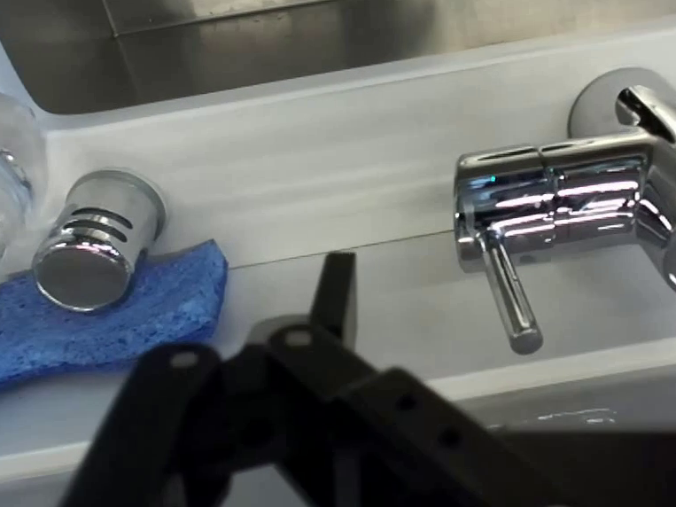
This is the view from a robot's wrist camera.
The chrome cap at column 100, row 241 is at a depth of 26.8 centimeters.
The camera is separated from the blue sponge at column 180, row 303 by 27.9 centimeters.
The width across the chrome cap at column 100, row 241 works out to 3.8 centimeters.
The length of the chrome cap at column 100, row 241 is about 6.7 centimeters.
